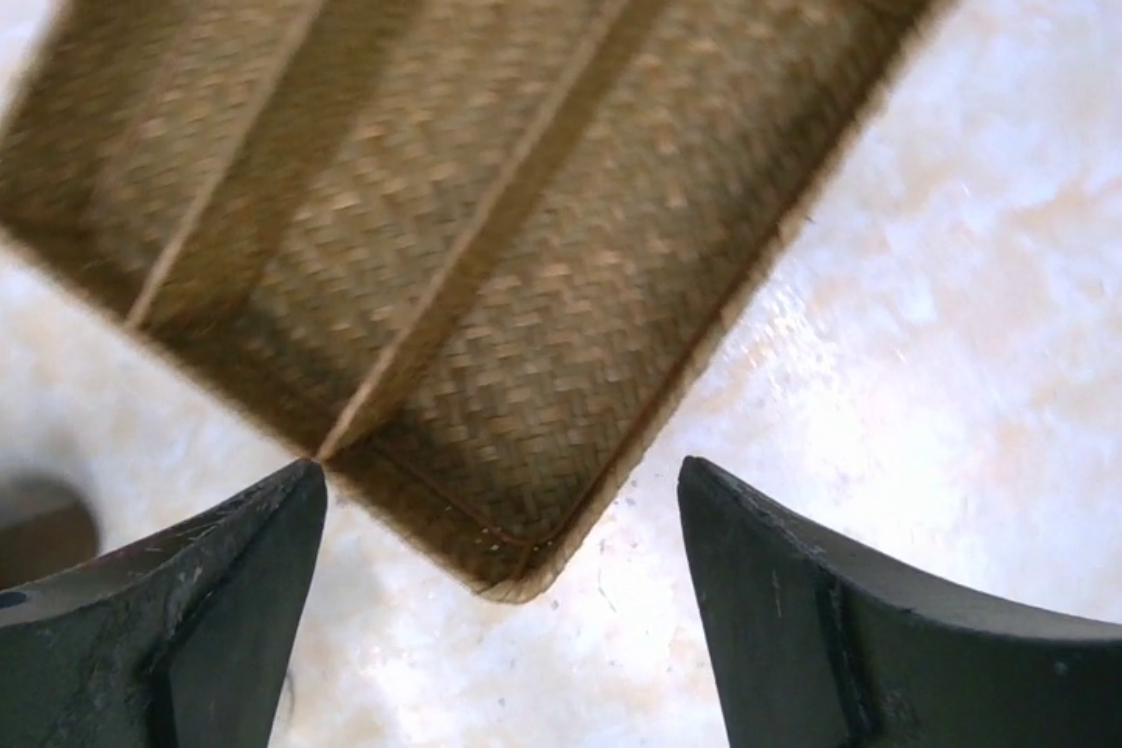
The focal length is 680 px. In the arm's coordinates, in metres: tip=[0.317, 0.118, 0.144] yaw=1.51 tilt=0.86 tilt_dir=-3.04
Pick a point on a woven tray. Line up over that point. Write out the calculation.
Woven tray: pixel (424, 209)
Where the gripper would land: (565, 421)
Offset right in the image ≈ -0.058 m
Offset up in the image ≈ 0.088 m
Image right, in the arm's axes = (cos(yaw), sin(yaw)) = (cos(1.51), sin(1.51)) = (0.061, 0.998)
Image up, in the arm's axes = (-sin(yaw), cos(yaw)) = (-0.998, 0.061)
Move = offset right × image right + offset up × image up = -0.058 × (0.061, 0.998) + 0.088 × (-0.998, 0.061) = (-0.091, -0.053) m
Target = tip + move = (0.317, 0.118) + (-0.091, -0.053) = (0.226, 0.065) m
Length of the move = √((-0.091)² + (-0.053)²) = 0.105 m
Lined up before moving (within 0.02 m)? 0.105 ≥ 0.02, so no
